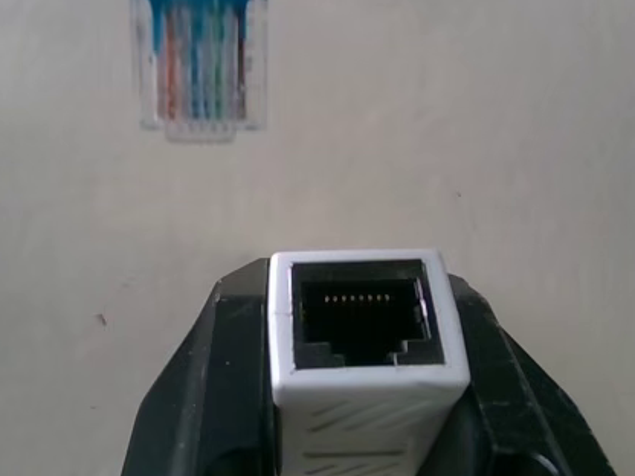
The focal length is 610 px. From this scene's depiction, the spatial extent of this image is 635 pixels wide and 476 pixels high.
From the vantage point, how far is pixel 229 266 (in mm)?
104

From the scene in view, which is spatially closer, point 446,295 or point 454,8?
point 446,295

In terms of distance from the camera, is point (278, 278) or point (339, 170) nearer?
point (278, 278)

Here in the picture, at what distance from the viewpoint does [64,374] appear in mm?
95

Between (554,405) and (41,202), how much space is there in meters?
0.088

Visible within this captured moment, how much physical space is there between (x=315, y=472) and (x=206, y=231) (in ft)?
0.151

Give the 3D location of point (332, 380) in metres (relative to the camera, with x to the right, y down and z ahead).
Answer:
(0.002, 0.016, 0.066)

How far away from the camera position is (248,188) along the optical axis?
11.0 centimetres

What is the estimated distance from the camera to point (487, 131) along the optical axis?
125mm

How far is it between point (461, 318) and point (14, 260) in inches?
2.94

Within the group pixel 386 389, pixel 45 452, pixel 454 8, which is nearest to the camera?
pixel 386 389

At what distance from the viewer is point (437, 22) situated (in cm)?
13.3

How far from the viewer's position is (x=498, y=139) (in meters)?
0.124

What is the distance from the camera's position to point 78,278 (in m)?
0.101

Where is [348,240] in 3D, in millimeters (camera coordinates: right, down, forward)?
(6, 0, 111)

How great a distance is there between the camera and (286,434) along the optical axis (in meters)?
0.072

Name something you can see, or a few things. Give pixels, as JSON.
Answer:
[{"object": "white coupler", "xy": [365, 339]}]
